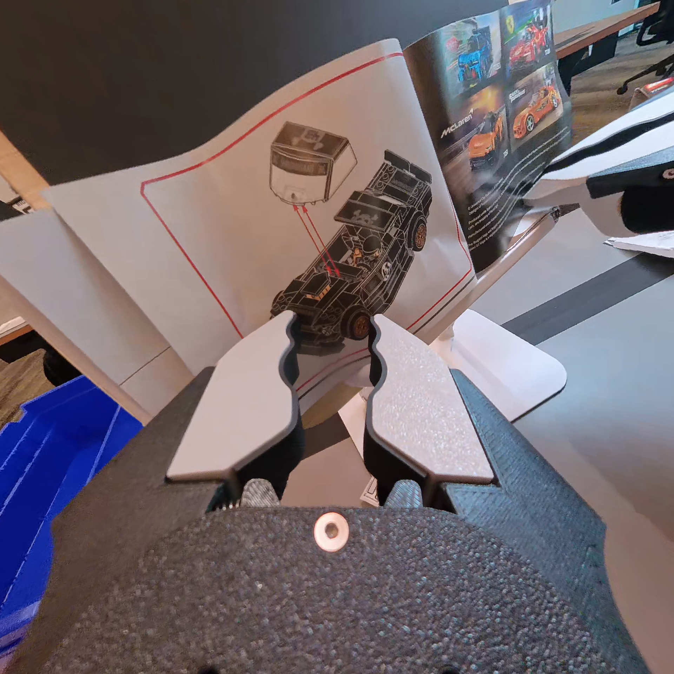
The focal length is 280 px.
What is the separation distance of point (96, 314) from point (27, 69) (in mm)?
84

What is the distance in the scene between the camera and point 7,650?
0.872ft

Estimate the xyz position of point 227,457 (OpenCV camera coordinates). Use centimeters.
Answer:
(-2.5, 2.8, 6.4)

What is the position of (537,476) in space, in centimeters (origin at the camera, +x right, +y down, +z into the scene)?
(4.4, 3.1, 6.3)

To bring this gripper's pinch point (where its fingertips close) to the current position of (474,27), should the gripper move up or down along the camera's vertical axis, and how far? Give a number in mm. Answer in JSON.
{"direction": "up", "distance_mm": 165}

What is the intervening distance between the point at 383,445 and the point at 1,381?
175.52 inches

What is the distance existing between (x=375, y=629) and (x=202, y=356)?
0.106 meters

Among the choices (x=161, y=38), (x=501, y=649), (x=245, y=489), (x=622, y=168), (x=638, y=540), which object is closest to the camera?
(x=501, y=649)

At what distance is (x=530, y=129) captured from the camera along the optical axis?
20.2 centimetres

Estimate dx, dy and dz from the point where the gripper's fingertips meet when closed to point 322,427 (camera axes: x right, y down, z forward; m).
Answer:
(-0.016, 0.119, 0.199)

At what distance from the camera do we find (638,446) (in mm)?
226

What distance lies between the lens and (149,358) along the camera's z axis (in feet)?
0.369

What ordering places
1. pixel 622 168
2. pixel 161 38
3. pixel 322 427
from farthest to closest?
1. pixel 322 427
2. pixel 622 168
3. pixel 161 38

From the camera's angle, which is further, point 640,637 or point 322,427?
point 322,427

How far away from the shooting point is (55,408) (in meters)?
0.448

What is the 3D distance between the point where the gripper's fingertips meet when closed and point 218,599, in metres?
0.114

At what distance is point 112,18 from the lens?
4.00 inches

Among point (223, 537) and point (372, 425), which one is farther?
point (372, 425)

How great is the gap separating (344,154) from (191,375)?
0.388ft

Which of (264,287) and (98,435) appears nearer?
(264,287)

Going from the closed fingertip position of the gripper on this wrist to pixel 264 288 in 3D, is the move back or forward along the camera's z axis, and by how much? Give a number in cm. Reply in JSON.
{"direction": "back", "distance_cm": 1.8}

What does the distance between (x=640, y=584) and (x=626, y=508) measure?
0.045 m

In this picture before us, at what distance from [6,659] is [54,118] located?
48.0 centimetres

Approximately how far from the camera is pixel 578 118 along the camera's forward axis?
8.330 ft

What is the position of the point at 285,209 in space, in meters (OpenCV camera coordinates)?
(-0.022, -0.055, 0.122)

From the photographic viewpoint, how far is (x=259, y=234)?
0.393 feet

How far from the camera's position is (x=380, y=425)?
0.073 m
